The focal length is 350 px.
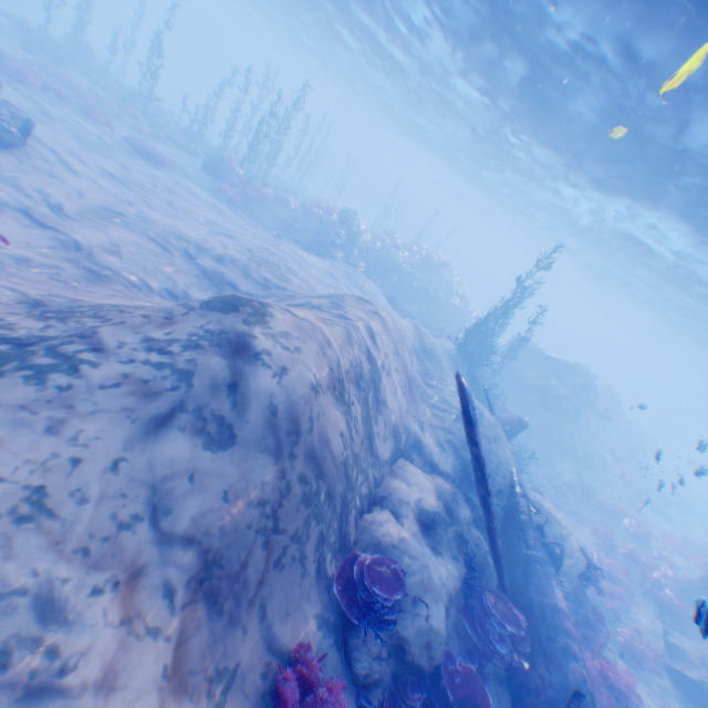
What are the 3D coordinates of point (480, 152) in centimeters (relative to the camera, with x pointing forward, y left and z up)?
(2866, -1025, 1634)

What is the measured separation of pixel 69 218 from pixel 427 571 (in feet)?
41.2

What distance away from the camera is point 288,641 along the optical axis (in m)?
4.77

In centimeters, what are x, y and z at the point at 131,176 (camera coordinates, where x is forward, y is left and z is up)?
(1562, 983, 783)

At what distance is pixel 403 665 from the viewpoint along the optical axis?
5.89 meters

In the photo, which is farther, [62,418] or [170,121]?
[170,121]

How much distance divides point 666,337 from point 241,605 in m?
59.4

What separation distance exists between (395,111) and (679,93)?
31626 mm

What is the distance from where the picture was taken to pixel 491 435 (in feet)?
39.3

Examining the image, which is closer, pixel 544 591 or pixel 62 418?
pixel 62 418

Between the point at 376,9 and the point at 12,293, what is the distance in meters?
22.5

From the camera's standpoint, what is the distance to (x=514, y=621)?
24.6ft

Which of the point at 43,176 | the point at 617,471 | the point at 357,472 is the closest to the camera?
the point at 357,472

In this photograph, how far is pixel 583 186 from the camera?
20750 mm

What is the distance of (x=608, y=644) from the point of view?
1266cm

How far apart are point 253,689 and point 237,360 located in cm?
395

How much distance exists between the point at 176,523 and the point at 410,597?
442cm

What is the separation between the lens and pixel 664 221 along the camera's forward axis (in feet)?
58.5

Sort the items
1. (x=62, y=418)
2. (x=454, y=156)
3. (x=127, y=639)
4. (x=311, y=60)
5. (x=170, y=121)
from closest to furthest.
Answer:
1. (x=127, y=639)
2. (x=62, y=418)
3. (x=170, y=121)
4. (x=454, y=156)
5. (x=311, y=60)

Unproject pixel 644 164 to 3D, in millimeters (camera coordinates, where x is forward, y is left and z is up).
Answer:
(14539, -11927, 7792)

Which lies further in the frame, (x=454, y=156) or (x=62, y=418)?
(x=454, y=156)

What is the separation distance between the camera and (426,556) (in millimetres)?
6977

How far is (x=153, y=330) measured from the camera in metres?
4.74
